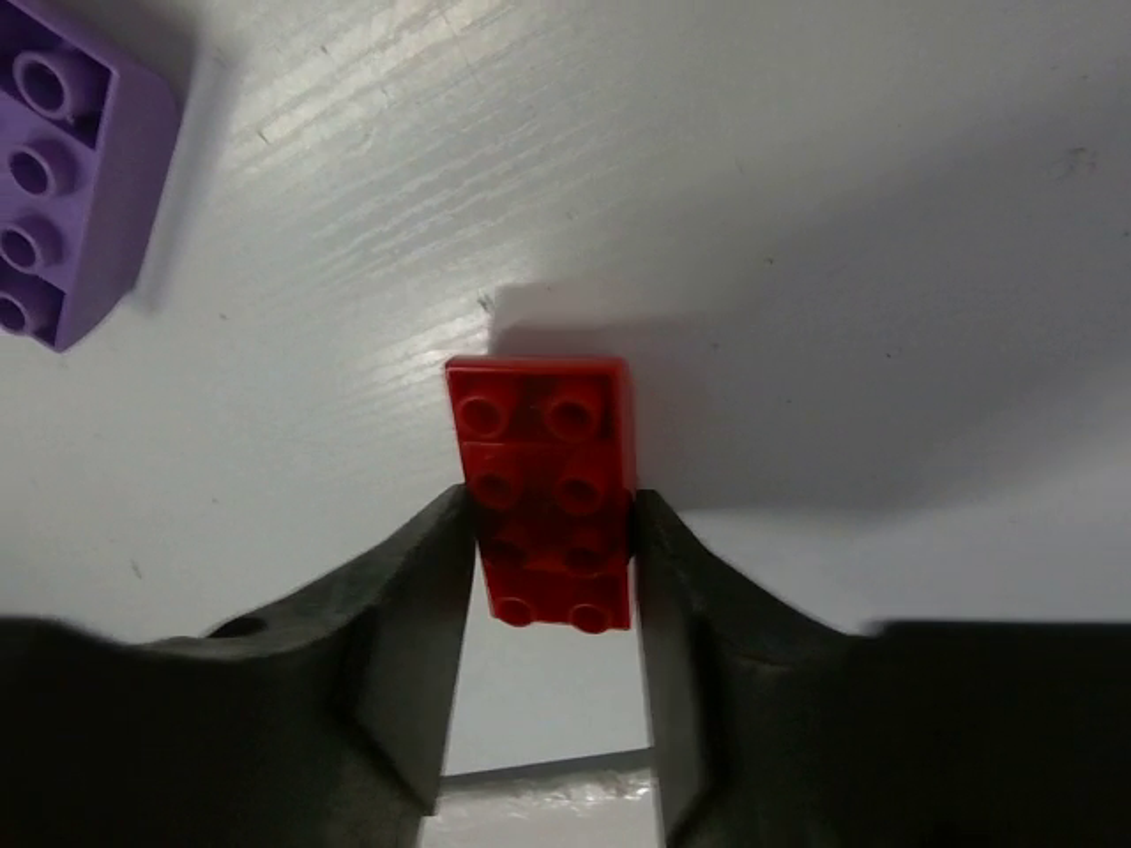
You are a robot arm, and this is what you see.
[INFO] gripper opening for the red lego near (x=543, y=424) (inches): 1.2
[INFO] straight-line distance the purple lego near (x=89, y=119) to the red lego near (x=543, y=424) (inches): 3.7
